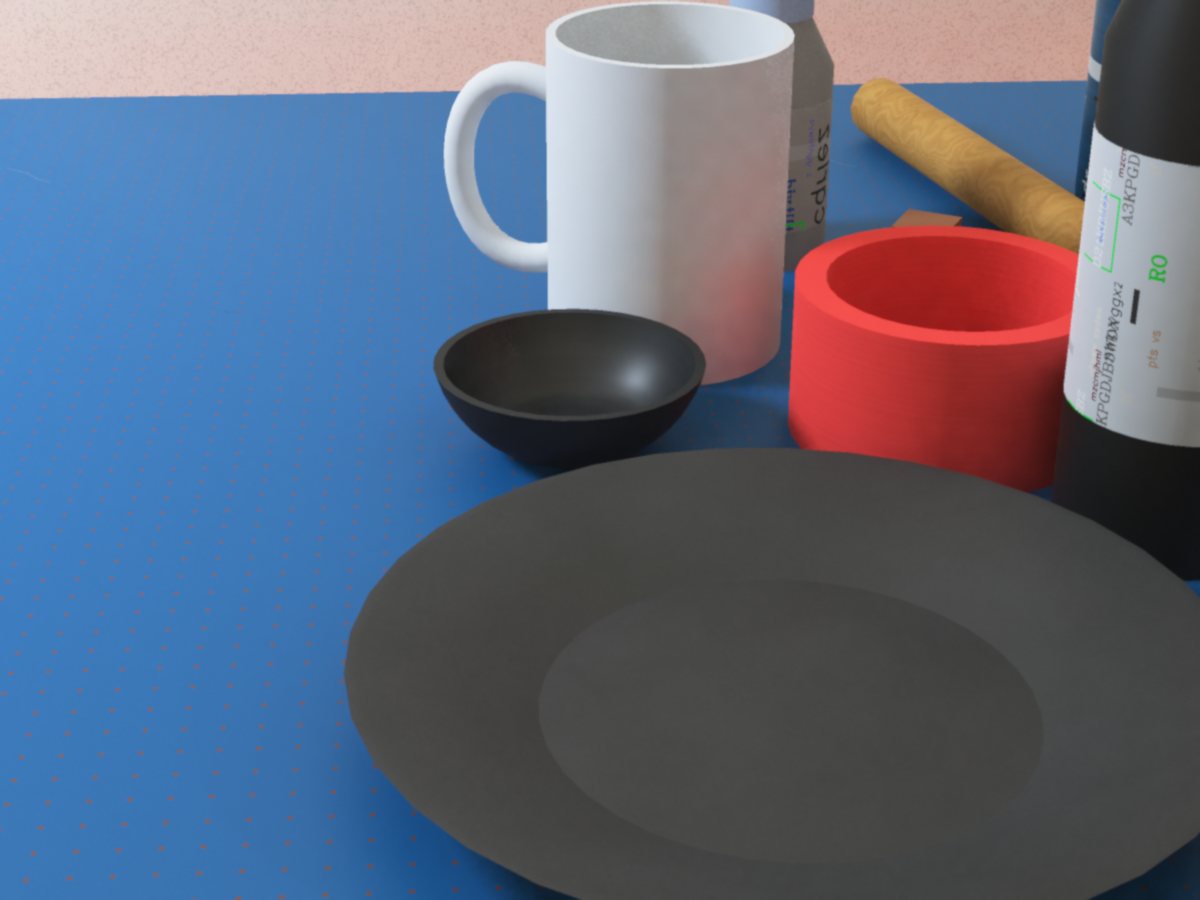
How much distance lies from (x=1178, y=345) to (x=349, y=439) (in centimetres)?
24.6

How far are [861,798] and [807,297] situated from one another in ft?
0.619

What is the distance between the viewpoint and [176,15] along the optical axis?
104.1cm

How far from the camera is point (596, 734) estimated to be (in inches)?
18.75

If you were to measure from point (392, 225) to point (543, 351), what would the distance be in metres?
0.167

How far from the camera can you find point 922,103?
845 mm

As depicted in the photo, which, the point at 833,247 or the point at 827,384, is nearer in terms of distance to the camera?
the point at 827,384

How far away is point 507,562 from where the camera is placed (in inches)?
20.77

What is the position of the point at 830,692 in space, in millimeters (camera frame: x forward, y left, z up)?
(492, -55, -58)

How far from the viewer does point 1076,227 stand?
2.374ft

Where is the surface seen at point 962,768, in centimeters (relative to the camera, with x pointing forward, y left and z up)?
(46.5, -8.2, -7.2)

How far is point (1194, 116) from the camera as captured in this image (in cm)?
49.4

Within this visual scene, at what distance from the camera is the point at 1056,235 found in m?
0.731

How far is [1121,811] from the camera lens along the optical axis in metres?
0.434

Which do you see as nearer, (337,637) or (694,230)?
(337,637)

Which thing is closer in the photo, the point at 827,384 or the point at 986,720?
the point at 986,720

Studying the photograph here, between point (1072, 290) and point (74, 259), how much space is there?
1.191ft
